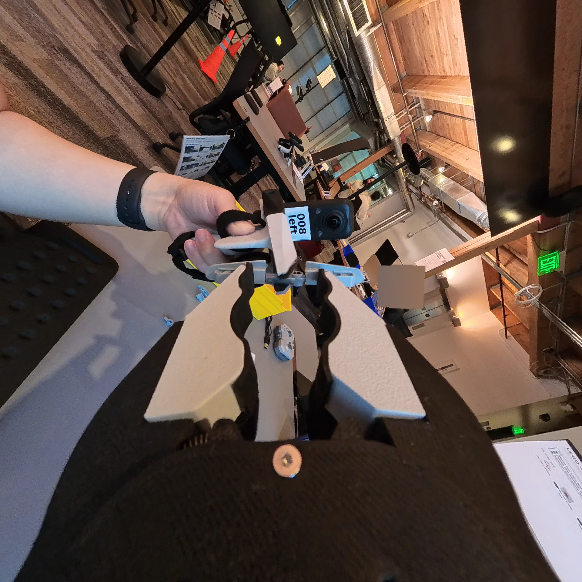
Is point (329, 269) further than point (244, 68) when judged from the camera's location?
No

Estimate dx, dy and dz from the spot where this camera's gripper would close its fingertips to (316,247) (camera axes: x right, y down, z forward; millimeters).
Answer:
(427, -722, 3948)

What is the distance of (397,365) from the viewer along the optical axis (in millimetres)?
75

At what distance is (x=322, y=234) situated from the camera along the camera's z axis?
287 millimetres

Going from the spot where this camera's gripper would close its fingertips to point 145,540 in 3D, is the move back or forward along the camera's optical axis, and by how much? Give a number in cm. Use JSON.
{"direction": "back", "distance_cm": 11.3}

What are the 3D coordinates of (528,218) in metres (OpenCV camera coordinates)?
(2.887, -0.878, 2.964)

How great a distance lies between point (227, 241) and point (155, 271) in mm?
325

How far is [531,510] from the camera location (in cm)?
38.1

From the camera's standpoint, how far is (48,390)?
0.836 ft

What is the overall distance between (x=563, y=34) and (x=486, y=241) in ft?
6.274

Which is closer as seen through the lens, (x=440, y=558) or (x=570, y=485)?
(x=440, y=558)

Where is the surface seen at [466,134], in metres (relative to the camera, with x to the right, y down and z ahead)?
(3.287, -2.924, 4.569)

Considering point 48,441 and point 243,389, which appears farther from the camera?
point 48,441

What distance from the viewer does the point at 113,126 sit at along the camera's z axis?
1587 mm

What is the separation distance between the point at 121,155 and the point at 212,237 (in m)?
1.830

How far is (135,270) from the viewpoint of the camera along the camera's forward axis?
0.407 meters

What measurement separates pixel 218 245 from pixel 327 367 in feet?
0.455

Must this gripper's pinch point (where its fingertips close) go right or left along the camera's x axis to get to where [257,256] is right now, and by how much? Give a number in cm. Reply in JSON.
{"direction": "left", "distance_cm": 2.7}

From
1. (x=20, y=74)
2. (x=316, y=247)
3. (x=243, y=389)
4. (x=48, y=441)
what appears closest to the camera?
(x=243, y=389)

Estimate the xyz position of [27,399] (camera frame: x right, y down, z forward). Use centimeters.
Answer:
(-25.9, 10.6, 24.0)

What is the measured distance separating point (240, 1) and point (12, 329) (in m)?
7.247

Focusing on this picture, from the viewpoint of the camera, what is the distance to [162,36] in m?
3.087

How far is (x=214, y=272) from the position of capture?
5.89 inches

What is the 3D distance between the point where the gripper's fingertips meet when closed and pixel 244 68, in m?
2.183

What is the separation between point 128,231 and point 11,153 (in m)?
0.210

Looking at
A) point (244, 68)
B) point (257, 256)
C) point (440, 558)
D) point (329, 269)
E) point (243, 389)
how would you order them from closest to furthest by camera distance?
point (440, 558) < point (243, 389) < point (329, 269) < point (257, 256) < point (244, 68)

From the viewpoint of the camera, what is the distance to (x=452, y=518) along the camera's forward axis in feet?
0.140
